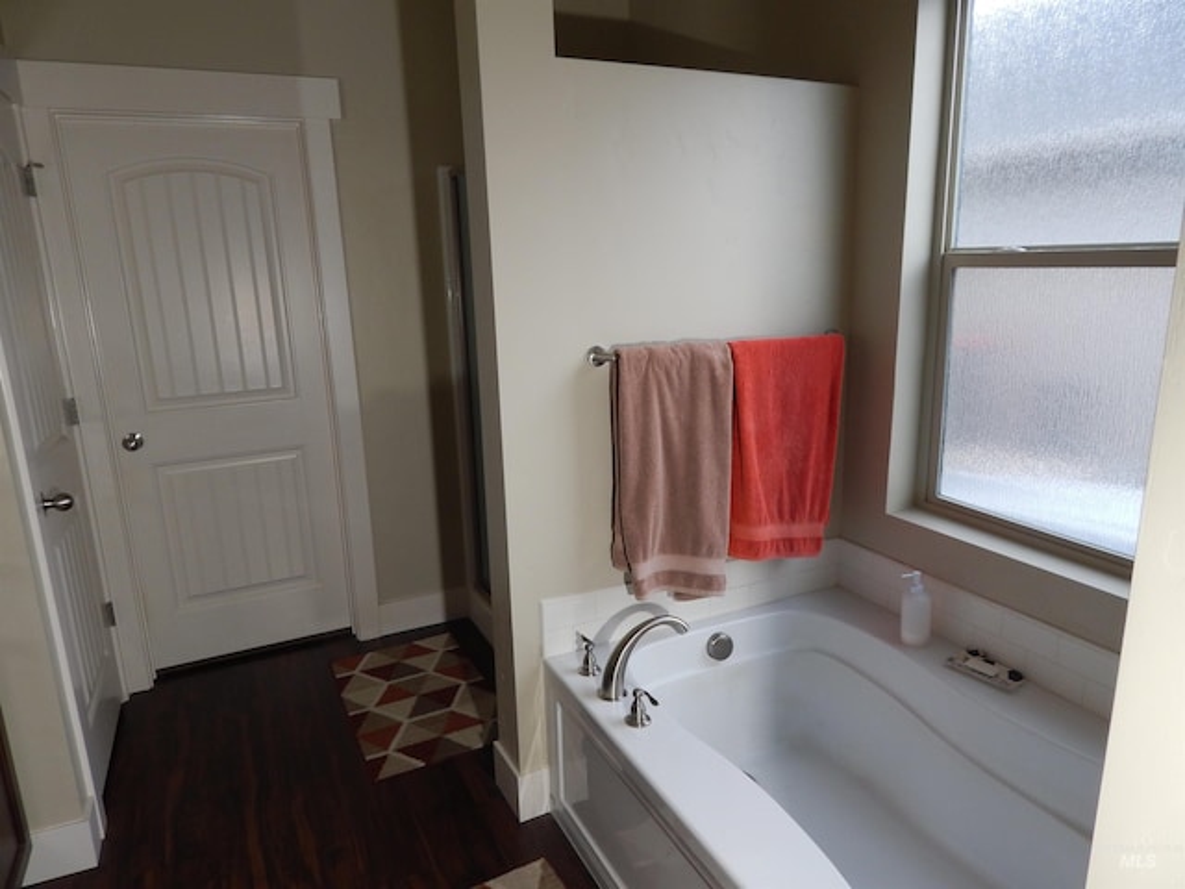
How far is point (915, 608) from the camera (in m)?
2.103
